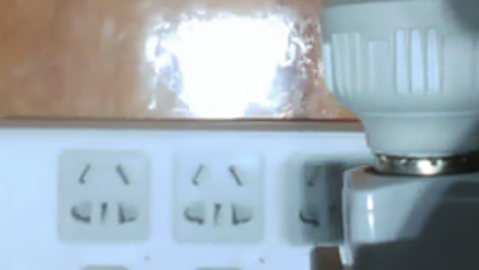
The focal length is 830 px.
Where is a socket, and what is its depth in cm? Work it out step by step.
Location: (103, 179)
Endpoints: (59, 196), (149, 196)
Span in the image = 149 − 59 = 90 px
Actual span ≈ 3.3 cm
Depth = focal length × actual span ÷ span in the image = 830 × 3.3 ÷ 90 = 30.4 cm
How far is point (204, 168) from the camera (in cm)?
30.2
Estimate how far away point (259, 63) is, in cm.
32.9
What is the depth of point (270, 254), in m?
0.30
